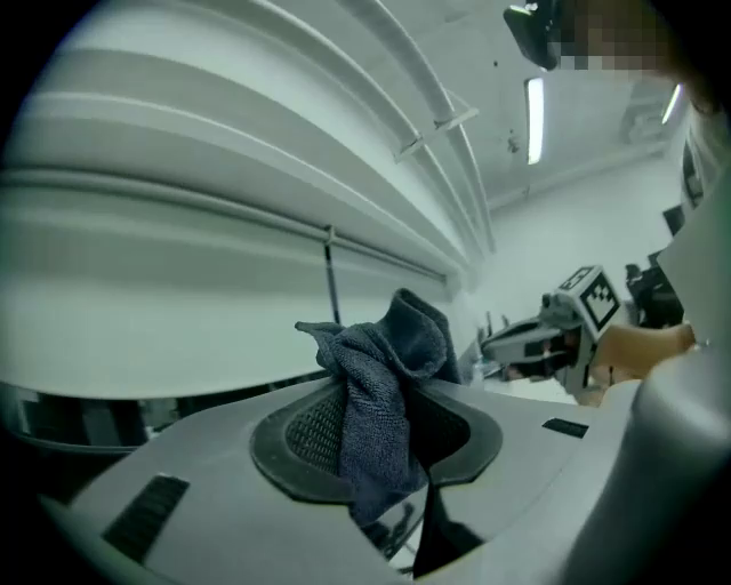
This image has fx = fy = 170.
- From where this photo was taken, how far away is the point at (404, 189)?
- 975 millimeters
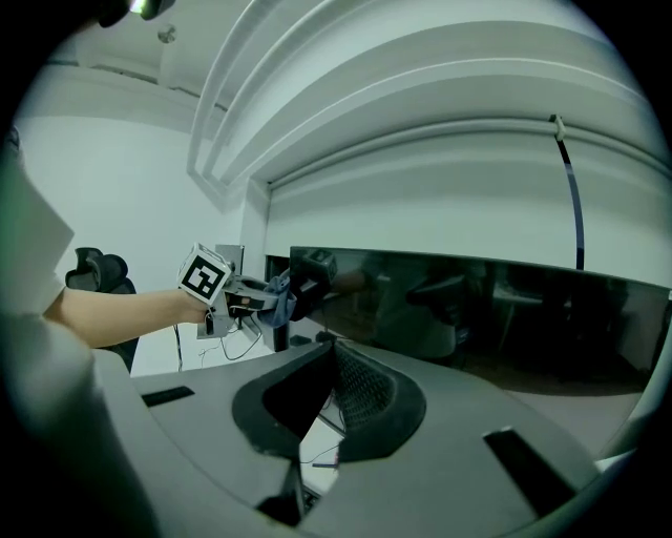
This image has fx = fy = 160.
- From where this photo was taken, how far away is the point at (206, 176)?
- 1421 millimeters
